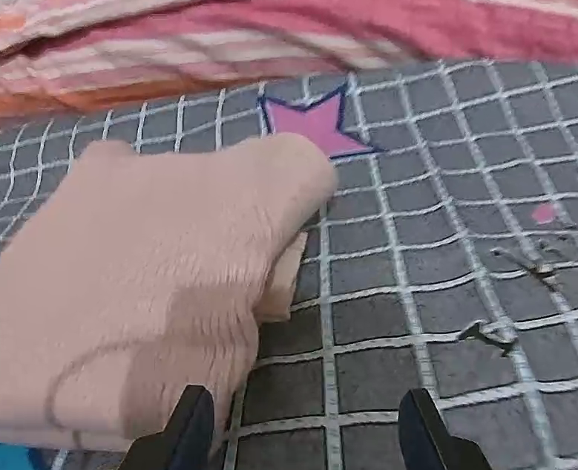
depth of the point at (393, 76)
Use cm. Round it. 40
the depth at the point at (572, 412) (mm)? 154
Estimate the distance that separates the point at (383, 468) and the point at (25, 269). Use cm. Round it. 22
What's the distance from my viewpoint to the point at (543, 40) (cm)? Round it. 36
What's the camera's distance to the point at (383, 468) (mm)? 156
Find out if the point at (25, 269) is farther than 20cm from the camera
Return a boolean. true
